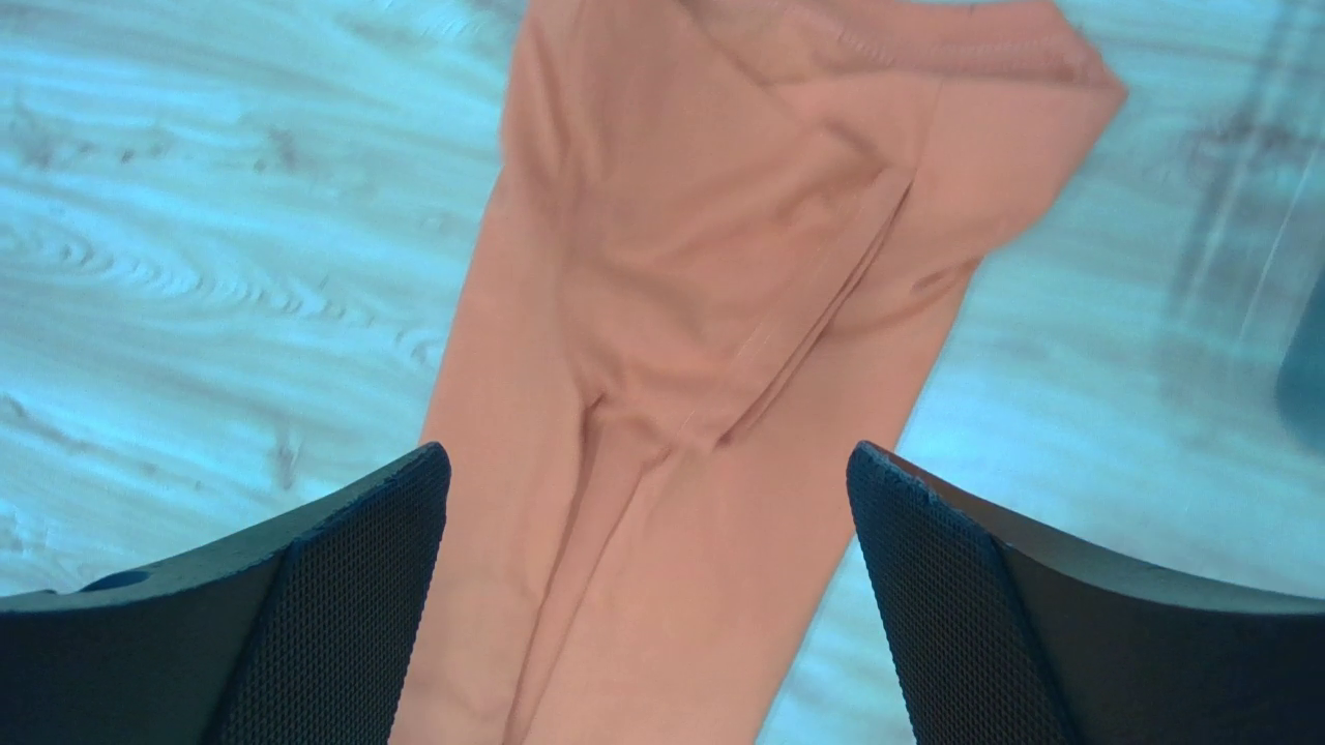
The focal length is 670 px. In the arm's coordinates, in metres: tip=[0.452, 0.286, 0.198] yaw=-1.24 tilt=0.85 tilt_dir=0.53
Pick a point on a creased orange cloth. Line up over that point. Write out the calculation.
Creased orange cloth: pixel (779, 156)
Where the gripper would land: (738, 384)
Error right in the image: about 0.021 m
Error up in the image: about 0.106 m
Image right, in the arm's axes = (cos(yaw), sin(yaw)) = (cos(-1.24), sin(-1.24)) = (0.325, -0.946)
Image up, in the arm's axes = (-sin(yaw), cos(yaw)) = (0.946, 0.325)
Move = error right * image right + error up * image up = 0.021 * (0.325, -0.946) + 0.106 * (0.946, 0.325) = (0.107, 0.015) m
New position = tip + move = (0.452, 0.286) + (0.107, 0.015) = (0.559, 0.301) m
Distance to move = sqrt(0.107^2 + 0.015^2) = 0.108 m
Lined up already (within 0.02 m)? 0.108 >= 0.02, so no
